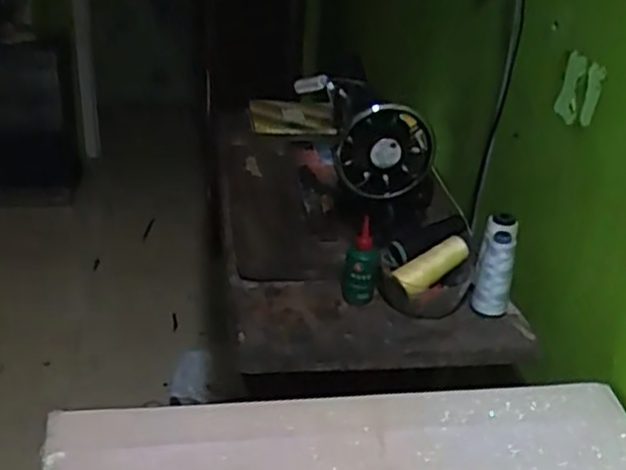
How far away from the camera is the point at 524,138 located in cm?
97.8

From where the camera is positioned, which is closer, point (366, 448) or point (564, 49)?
point (366, 448)

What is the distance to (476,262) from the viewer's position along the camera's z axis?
3.042ft

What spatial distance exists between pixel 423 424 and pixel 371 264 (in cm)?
23.4

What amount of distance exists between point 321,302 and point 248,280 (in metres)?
0.109

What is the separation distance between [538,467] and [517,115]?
47.9 cm

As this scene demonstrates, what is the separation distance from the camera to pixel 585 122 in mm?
866

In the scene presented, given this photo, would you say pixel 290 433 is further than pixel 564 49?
No

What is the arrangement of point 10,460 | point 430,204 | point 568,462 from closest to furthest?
1. point 568,462
2. point 430,204
3. point 10,460

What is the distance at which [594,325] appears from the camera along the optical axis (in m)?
0.835

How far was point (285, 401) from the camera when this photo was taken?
76.0cm

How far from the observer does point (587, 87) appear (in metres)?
0.834

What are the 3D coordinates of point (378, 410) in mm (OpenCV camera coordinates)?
(70, 185, 757)

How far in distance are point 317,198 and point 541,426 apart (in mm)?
485

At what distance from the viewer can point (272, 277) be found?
3.174 feet

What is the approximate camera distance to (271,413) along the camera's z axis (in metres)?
0.740

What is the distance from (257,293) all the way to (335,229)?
0.181 meters

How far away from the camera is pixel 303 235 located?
1.110m

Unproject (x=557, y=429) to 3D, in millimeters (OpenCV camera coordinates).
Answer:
(251, 201, 739)

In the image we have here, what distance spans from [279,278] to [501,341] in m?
0.300

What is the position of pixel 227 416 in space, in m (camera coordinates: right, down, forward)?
(-0.089, 0.188, 0.736)

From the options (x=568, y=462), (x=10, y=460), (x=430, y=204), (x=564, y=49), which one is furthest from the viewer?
(x=10, y=460)
